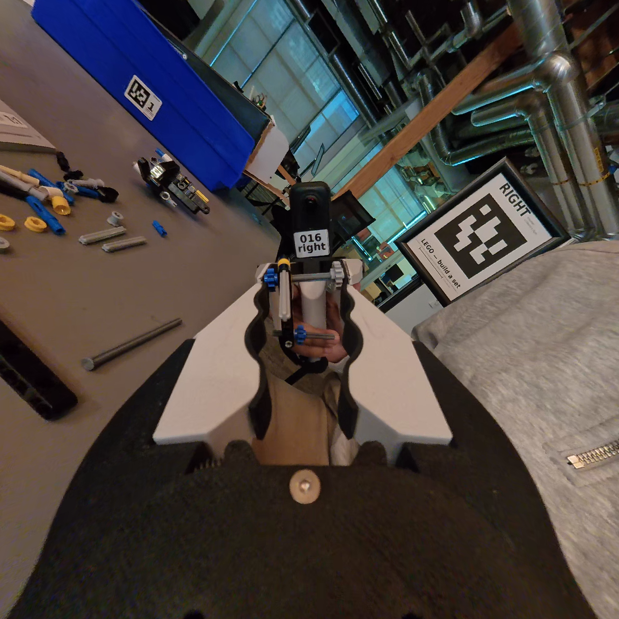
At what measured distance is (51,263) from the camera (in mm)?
131

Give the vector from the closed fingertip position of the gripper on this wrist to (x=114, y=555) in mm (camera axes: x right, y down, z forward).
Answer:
(-31, 54, -111)

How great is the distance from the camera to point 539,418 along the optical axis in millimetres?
189

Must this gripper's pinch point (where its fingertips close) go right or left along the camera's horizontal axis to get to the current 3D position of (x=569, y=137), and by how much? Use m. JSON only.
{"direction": "right", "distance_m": 1.936}

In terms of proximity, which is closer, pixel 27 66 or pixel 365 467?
pixel 365 467

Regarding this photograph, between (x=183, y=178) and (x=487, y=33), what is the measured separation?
3654mm

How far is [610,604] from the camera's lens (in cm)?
12.3

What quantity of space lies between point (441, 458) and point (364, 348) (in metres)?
0.038

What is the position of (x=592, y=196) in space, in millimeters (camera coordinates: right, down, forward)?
(2287, -917, 2102)

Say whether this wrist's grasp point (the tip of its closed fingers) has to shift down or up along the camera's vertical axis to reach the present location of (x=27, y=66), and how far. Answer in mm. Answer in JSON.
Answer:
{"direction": "up", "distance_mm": 206}

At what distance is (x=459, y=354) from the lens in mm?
292

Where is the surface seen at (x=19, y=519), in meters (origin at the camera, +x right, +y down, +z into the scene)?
(-0.082, 0.060, 0.074)

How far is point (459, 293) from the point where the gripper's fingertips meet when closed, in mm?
671

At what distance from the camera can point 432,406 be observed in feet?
0.229

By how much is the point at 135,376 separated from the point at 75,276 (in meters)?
0.064

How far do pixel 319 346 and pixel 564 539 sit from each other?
198 millimetres

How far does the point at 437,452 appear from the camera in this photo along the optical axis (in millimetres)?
60

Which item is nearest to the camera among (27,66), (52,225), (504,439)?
(504,439)

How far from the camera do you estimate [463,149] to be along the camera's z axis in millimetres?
3230

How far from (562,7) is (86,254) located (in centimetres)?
343.2

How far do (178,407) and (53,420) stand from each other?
2.47 inches

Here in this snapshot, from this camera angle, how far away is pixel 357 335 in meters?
0.099

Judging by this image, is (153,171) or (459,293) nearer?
(153,171)

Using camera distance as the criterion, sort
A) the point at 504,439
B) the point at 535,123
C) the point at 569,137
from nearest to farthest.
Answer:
the point at 504,439
the point at 569,137
the point at 535,123

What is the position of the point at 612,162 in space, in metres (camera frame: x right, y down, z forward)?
(2.617, -1.270, 2.241)

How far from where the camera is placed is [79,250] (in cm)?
14.9

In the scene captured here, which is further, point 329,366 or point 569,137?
point 569,137
